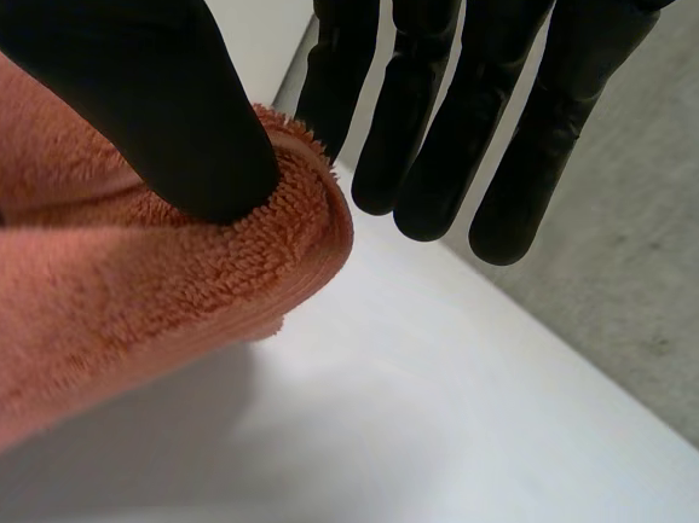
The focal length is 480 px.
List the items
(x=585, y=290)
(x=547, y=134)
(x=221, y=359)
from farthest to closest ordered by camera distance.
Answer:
(x=585, y=290) → (x=221, y=359) → (x=547, y=134)

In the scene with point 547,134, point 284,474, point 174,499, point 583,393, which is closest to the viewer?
point 547,134

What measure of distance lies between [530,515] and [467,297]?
12.27 inches

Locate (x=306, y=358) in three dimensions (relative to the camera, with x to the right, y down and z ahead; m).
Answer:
(-0.028, 0.064, 0.320)

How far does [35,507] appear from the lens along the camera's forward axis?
0.553 feet

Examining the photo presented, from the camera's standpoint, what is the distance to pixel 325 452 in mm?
260

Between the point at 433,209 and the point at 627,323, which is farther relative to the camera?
the point at 627,323

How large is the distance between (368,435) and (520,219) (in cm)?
20.4

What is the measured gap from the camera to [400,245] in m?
0.626

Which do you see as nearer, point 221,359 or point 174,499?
point 174,499

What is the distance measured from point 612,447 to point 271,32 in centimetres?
81.5

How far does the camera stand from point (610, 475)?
38.9cm

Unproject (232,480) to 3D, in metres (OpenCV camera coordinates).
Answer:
(-0.053, 0.100, 0.219)

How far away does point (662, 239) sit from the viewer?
22.54 inches

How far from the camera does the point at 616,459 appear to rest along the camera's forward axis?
1.382 ft

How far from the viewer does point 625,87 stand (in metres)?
0.591

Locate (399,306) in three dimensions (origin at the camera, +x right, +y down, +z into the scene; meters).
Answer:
(0.048, 0.043, 0.461)

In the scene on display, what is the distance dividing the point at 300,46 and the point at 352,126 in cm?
21.2

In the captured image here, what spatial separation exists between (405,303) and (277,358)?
19.7 centimetres

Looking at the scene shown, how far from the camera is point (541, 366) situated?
51.8 cm

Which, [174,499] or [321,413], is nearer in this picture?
[174,499]

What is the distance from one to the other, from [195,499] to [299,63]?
0.872 metres

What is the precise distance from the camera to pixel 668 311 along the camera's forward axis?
1.872 feet
